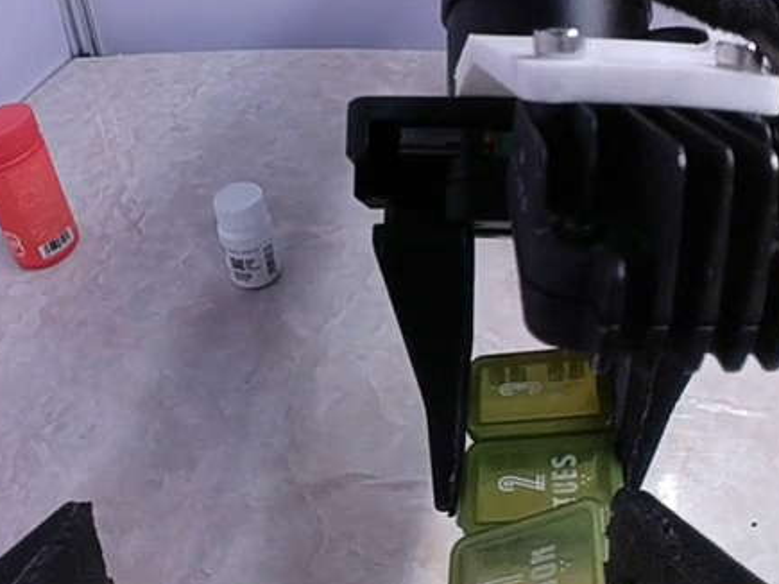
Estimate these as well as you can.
**Question:** If I'm looking into the lens and want the red bottle at 6,142 moved next to the small white bottle at 244,219, do I move it to my right or left?
**Answer:** left

**Question:** If I tell you to grab whichever is farther left in the image, which do you take, the small white bottle at 244,219 or the red bottle at 6,142?
**Answer:** the red bottle

